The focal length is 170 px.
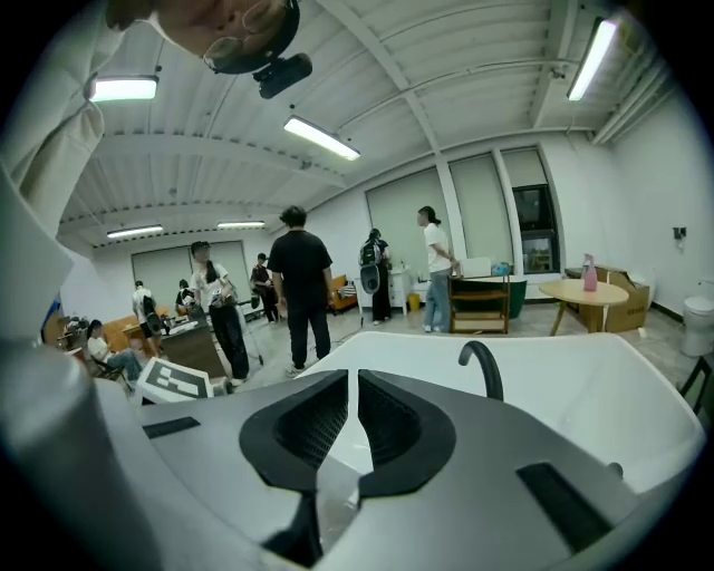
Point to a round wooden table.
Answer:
[584, 296]

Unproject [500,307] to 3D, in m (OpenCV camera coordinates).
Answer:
(1.852, 0.274, 1.755)

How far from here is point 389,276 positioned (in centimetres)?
286.5

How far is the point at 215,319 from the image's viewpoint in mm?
1429

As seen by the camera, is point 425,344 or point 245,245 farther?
point 245,245

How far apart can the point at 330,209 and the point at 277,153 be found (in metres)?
1.97

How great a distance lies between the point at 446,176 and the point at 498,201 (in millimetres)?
969

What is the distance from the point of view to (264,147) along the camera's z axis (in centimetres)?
176.5

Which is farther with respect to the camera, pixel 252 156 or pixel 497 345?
pixel 252 156

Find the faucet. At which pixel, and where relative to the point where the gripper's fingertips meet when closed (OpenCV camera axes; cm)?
(486,366), offset (19.8, 6.4, 8.7)

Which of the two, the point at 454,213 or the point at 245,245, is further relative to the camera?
the point at 245,245

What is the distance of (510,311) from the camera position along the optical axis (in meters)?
1.74

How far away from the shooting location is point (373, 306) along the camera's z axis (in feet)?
9.09

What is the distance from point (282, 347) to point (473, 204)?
3.86 metres

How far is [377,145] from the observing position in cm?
225.4

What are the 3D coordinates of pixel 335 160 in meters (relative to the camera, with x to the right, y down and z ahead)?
(-0.347, -2.167, 2.492)

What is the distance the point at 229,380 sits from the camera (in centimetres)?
141.5

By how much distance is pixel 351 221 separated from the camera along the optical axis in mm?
3612

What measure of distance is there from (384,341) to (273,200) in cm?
400.2
